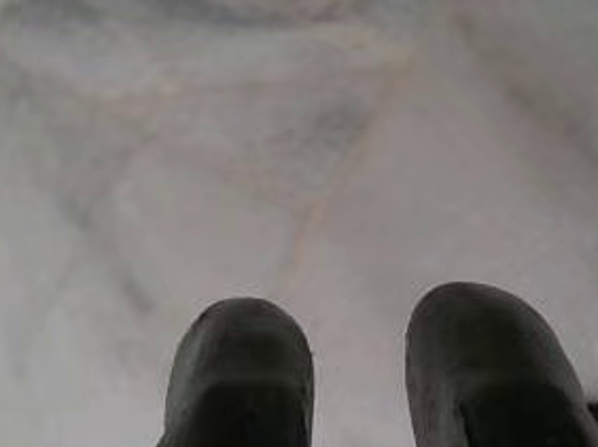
From where this photo was taken, how far away is the spot at pixel (590, 172)?
A: 415 mm B: 617 mm
Answer:
B
how far apart the spot at pixel (85, 251) and the spot at pixel (130, 340)
A: 157 mm B: 80 mm C: 21 mm D: 41 mm
Answer:
B
How far away does the spot at pixel (98, 433) sit from the point where this was shot?
A: 675 mm B: 444 mm C: 1027 mm
Answer:
A
Need depth of the spot at pixel (32, 210) from the camera.
A: 1470 mm B: 701 mm
Answer:
B
What's the distance to the spot at pixel (85, 251) from the camera position?
A: 1037 mm B: 1565 mm C: 688 mm
Answer:
C
Camera-to-spot at pixel (170, 185) range?
A: 452 mm B: 677 mm
Answer:
B
At what distance from the camera does the spot at pixel (130, 340) appear?
A: 675 mm B: 1349 mm C: 338 mm
Answer:
A
Estimate how far from the lens the spot at pixel (314, 49) is.
A: 1664 mm B: 2642 mm C: 1048 mm D: 660 mm
Answer:
D
